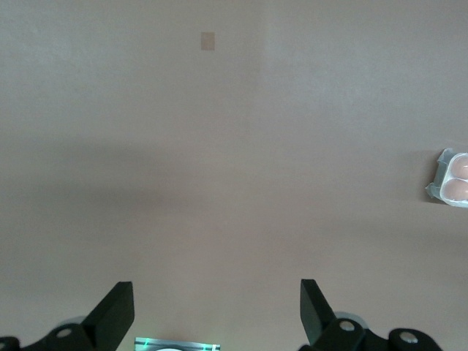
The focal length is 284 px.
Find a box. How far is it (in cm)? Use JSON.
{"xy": [451, 177], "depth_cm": 53.3}
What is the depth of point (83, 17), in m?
0.47
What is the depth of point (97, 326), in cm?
11.3
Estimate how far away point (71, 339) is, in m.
0.10
